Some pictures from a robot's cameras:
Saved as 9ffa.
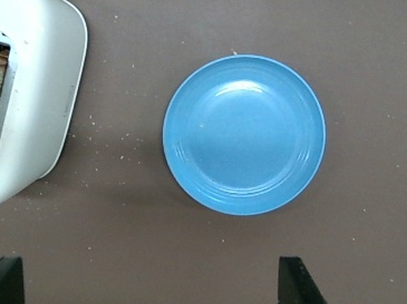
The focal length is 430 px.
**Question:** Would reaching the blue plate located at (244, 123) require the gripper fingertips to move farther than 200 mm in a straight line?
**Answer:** yes

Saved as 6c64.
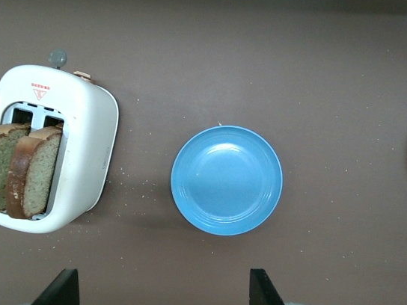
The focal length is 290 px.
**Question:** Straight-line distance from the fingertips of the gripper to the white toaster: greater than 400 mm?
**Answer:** no

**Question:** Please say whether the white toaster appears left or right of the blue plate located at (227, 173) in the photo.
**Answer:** left

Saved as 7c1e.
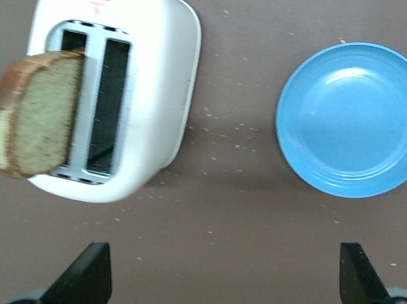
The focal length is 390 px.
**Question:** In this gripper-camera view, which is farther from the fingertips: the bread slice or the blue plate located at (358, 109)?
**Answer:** the blue plate

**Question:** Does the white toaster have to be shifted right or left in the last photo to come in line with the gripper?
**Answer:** right

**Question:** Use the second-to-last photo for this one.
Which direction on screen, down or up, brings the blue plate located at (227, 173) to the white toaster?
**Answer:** up

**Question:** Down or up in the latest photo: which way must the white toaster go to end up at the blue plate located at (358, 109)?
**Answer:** down

